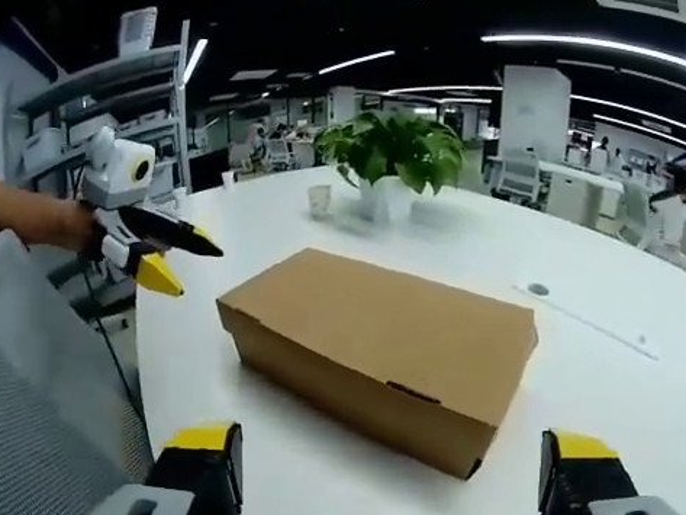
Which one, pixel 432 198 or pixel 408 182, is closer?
pixel 408 182

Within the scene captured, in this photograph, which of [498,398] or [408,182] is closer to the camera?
[498,398]

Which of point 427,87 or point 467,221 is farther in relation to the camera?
point 427,87

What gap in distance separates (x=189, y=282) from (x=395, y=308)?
457 millimetres

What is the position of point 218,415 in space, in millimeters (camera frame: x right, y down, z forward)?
(-139, 161, 274)

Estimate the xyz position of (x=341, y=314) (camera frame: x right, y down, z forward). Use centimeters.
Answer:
(-0.2, 5.2, 27.8)

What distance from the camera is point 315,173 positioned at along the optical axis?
1713 millimetres

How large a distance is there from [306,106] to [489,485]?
676.6cm

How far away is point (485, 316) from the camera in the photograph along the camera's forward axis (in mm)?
254

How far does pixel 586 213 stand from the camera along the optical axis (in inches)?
93.42

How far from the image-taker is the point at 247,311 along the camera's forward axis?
0.294 meters

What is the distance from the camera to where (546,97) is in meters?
3.871

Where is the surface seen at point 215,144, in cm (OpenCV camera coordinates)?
(-278.6, -243.8, 586.4)

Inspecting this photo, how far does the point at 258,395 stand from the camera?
0.301 metres

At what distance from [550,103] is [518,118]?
66.9 centimetres

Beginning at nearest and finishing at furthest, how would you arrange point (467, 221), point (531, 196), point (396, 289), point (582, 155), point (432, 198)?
point (396, 289) < point (467, 221) < point (432, 198) < point (531, 196) < point (582, 155)

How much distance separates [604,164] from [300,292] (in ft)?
18.091

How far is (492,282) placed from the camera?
490 mm

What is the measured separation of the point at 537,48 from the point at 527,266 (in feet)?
16.262

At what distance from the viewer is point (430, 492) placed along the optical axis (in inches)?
7.29

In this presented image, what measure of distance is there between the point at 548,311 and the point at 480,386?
31.2cm

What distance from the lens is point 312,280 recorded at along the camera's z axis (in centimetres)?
34.1

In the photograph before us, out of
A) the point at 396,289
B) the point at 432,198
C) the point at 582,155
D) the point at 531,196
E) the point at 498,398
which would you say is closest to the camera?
the point at 498,398
